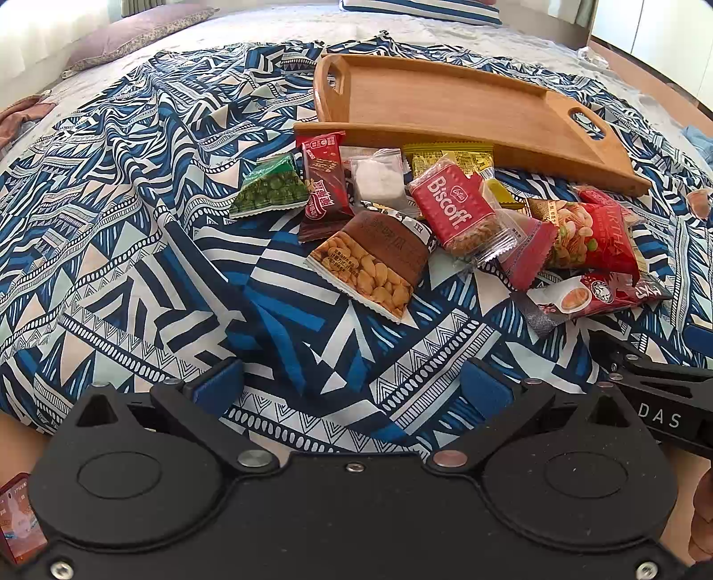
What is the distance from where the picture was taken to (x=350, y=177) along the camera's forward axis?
210mm

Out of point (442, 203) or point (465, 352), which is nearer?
point (465, 352)

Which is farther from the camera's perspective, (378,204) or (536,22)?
(536,22)

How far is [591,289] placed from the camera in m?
0.16

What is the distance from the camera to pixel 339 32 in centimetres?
61.8

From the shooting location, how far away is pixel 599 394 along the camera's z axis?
74 mm

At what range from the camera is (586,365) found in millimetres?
146

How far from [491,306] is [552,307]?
3.5 cm

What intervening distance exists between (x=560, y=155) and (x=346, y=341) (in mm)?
252

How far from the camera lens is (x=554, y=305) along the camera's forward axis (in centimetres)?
15.8

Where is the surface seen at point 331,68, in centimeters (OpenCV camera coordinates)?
(-2.8, -25.3, 33.8)

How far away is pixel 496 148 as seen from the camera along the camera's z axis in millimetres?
243

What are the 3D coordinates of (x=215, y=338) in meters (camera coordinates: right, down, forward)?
(-0.066, 0.027, 0.147)

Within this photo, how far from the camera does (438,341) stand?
0.510ft

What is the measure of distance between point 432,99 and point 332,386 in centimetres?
33.2

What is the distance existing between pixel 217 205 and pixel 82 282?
107mm

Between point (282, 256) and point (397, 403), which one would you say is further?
point (282, 256)

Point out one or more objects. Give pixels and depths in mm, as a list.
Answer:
- Biscoff packet (455,210): 182 mm
- blue patterned cloth (134,232): 186 mm
